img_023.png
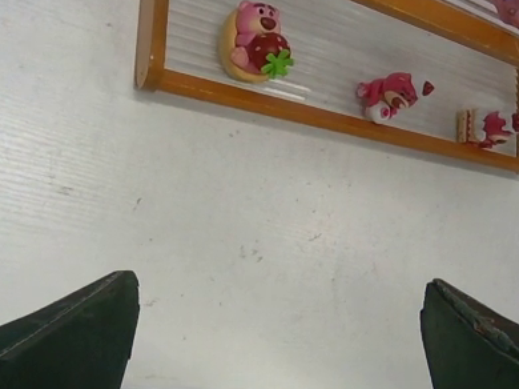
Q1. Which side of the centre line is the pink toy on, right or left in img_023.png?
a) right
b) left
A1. a

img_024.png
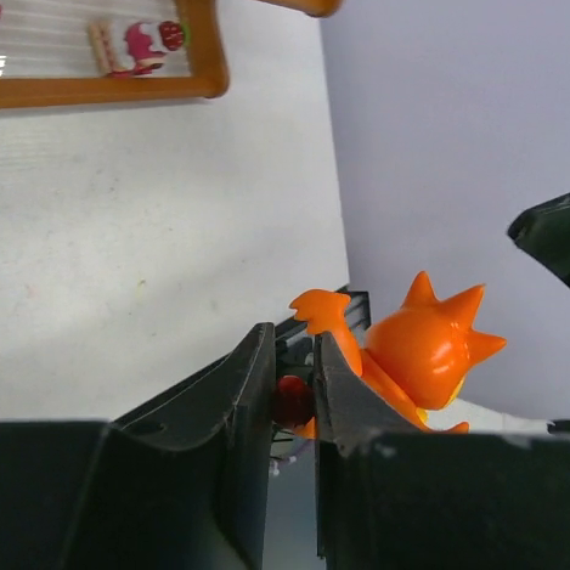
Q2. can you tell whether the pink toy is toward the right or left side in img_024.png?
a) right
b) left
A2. b

